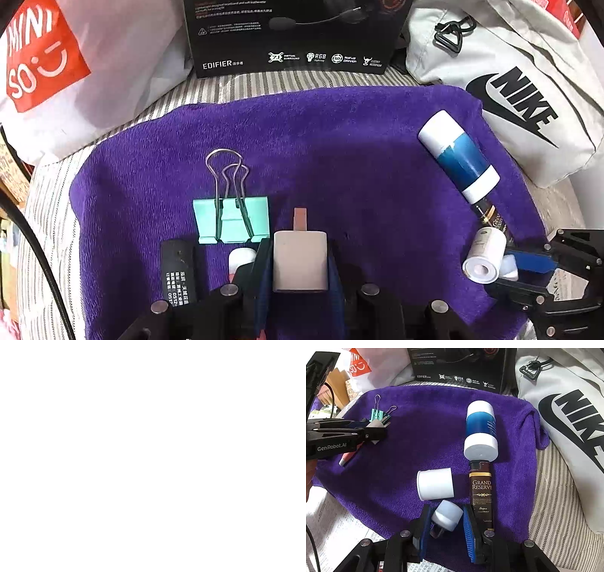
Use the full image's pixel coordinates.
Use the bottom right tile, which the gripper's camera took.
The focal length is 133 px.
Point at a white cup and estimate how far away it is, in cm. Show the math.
Position in the image: (436, 484)
Edges: (416, 486), (452, 482)
Size in pixels = √((452 − 416)² + (486 − 482)²) = 36 px
Actual size ≈ 3.2 cm
Distance from the camera = focal length × actual size ÷ size in pixels = 133 × 3.2 ÷ 36 = 11.8 cm
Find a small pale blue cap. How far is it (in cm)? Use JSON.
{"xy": [448, 518], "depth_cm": 10.5}
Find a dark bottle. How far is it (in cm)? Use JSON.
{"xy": [481, 491], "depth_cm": 12.2}
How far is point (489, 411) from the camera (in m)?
0.139
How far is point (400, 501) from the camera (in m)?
0.138
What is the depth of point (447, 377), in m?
0.231
